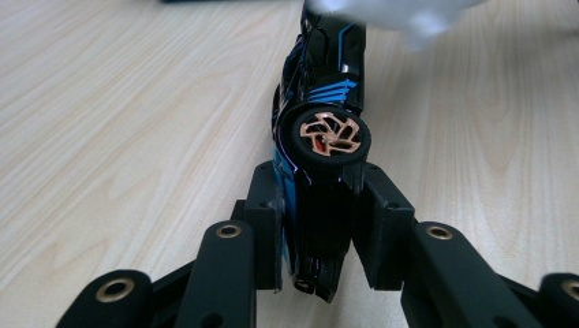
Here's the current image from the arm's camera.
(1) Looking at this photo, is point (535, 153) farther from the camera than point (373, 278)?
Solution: yes
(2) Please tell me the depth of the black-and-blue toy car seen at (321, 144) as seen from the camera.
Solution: 71 mm
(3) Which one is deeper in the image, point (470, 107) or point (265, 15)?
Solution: point (265, 15)
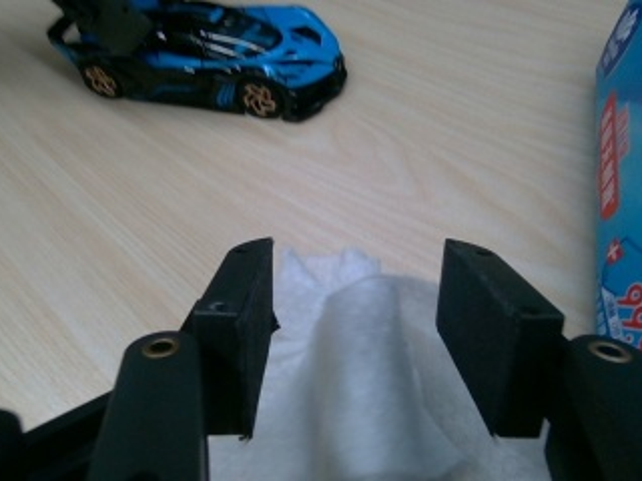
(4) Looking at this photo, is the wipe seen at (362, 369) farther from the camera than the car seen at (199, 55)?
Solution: no
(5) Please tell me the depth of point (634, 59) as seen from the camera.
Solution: 155 mm
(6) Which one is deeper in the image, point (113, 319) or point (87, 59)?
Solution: point (87, 59)
